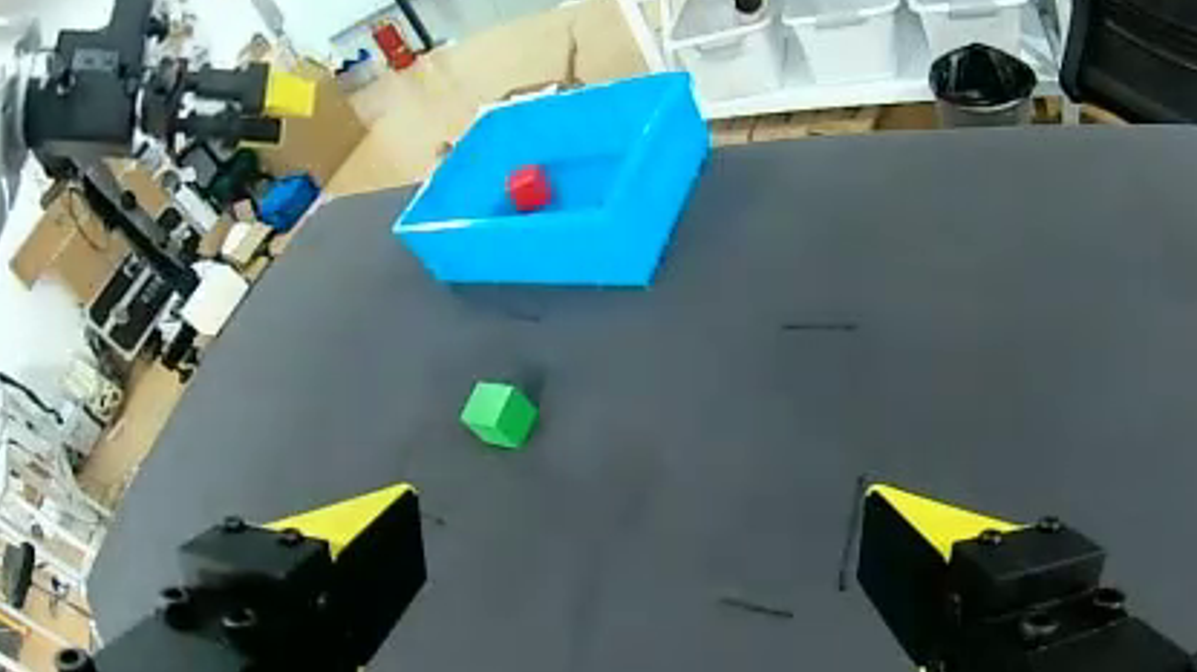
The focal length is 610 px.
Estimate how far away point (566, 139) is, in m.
0.551
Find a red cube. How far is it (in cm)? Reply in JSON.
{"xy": [532, 188], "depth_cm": 51.7}
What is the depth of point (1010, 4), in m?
1.142
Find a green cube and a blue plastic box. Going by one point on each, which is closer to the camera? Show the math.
Green cube: pixel (500, 410), depth ≈ 35.0 cm
Blue plastic box: pixel (615, 128), depth ≈ 51.9 cm
Comparison: 35.0 < 51.9
Closer: green cube
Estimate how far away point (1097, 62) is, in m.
0.825
